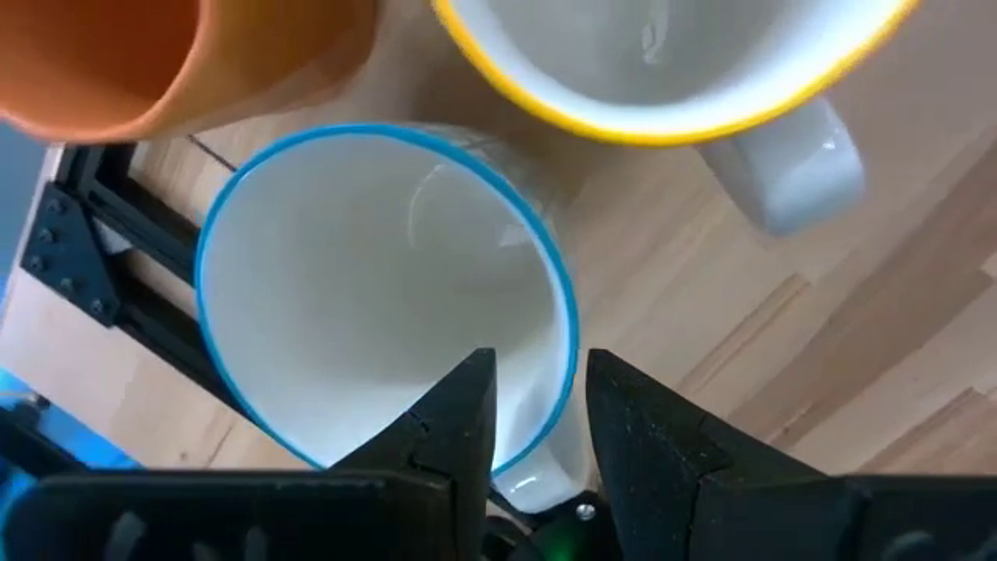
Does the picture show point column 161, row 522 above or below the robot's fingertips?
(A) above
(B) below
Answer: (B) below
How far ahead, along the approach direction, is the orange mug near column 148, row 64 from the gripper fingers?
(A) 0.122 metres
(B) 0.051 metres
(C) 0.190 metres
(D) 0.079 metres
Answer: (D) 0.079 metres
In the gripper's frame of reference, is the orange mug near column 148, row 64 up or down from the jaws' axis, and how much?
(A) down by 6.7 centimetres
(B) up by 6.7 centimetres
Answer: (B) up by 6.7 centimetres
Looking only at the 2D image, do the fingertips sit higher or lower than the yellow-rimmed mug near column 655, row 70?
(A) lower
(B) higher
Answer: (A) lower
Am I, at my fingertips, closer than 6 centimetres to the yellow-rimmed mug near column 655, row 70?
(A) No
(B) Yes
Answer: (A) No
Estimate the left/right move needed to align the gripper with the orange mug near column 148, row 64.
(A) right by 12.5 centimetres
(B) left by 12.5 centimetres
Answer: (B) left by 12.5 centimetres
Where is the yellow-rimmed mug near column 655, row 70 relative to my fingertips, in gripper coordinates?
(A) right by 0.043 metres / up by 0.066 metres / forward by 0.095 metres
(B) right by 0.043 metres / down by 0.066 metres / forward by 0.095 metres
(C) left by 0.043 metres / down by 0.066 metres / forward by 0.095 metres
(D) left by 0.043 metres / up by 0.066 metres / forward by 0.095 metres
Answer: (A) right by 0.043 metres / up by 0.066 metres / forward by 0.095 metres
